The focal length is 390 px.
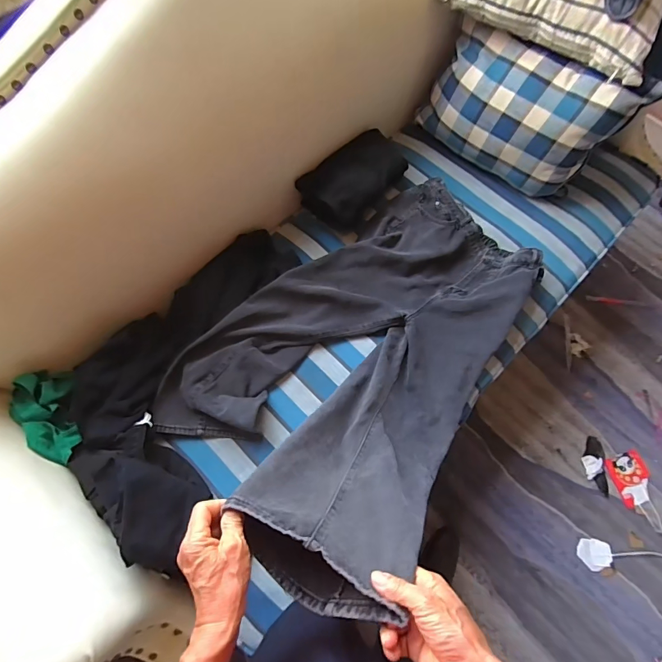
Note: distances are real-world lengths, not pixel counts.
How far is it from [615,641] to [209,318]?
1.378 m

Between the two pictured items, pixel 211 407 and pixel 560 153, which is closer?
pixel 211 407

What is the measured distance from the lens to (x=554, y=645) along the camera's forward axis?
1.019 metres

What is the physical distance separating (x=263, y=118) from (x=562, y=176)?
0.735 m

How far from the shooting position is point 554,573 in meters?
1.099

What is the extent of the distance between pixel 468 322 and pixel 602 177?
59.0 cm

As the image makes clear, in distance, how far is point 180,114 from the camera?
0.793 meters

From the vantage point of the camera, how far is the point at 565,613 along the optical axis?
1057 mm

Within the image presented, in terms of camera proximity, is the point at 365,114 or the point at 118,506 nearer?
the point at 118,506

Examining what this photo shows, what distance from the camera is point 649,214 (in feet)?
4.891

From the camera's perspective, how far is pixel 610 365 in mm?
1324

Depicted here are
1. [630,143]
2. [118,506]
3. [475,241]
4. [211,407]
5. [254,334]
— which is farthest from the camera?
[630,143]

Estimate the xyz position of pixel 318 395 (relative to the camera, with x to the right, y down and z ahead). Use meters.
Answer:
(-0.027, 0.143, 0.852)

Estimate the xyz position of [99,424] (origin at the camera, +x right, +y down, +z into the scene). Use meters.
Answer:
(-0.428, 0.173, 0.712)

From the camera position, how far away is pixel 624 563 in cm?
110.3

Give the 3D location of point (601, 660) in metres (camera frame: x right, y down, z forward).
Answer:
(0.726, 0.885, 1.013)

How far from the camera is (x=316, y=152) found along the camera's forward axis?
1.023 metres

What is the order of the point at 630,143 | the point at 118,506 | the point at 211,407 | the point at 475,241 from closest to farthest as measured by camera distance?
the point at 118,506
the point at 211,407
the point at 475,241
the point at 630,143

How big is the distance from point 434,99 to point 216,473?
40.72 inches

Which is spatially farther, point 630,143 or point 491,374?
point 630,143

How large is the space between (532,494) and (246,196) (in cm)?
120.9

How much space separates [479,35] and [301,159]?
1.596 ft

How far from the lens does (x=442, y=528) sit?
1.080m
